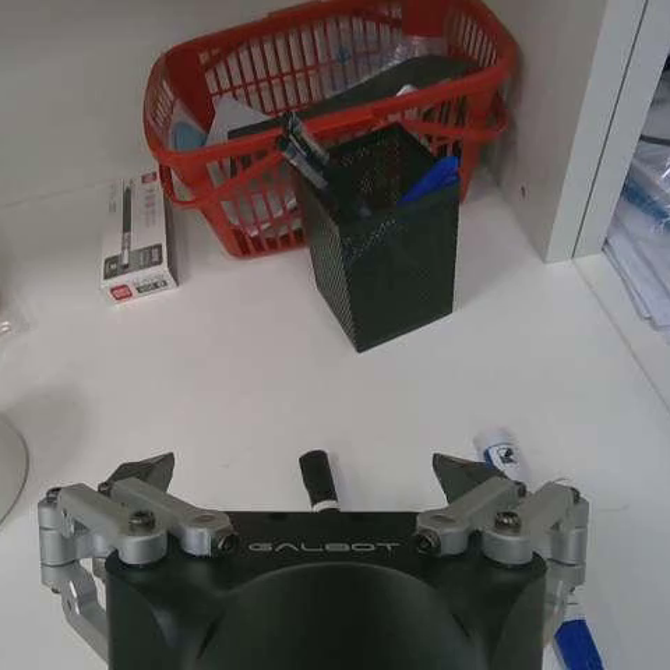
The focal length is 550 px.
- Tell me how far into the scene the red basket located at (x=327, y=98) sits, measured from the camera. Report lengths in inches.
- 18.8 inches
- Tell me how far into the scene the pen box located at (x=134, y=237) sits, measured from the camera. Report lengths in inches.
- 18.0 inches
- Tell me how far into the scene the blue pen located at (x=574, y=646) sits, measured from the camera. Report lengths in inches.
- 9.2 inches
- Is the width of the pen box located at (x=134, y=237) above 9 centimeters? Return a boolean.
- false
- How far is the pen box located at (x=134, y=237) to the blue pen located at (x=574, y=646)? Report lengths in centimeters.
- 39.7 centimeters
